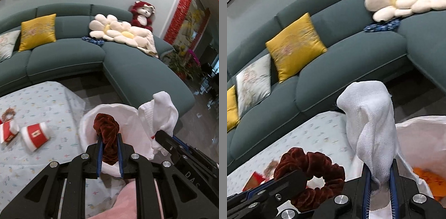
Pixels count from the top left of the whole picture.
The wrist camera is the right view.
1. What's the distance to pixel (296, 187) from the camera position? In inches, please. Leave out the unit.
5.2
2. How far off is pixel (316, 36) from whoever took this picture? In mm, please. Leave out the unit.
1214
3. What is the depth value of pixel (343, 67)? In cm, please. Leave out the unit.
92.8
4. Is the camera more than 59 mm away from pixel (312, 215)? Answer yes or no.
yes
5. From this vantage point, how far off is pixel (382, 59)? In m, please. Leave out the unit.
0.875
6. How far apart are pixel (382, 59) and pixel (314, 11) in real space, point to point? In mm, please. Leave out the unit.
842
